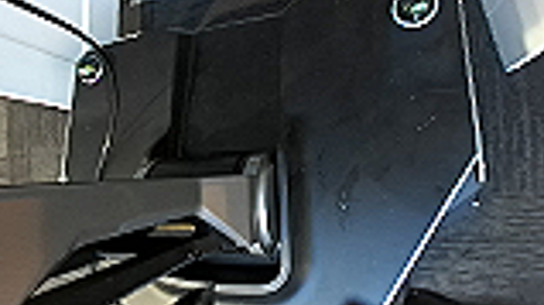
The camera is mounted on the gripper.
Along the camera's viewing axis, the spot at (148,94) is 50.6 cm out.
The spot at (456,251) appears at a camera distance of 60.0 cm.
As the crow flies, the spot at (148,94) to the spot at (268,49) is 21.8 cm.
The spot at (268,49) appears at a camera distance of 50.0 cm.
The estimated distance from the spot at (152,162) to the spot at (456,251) is 59.3 cm.
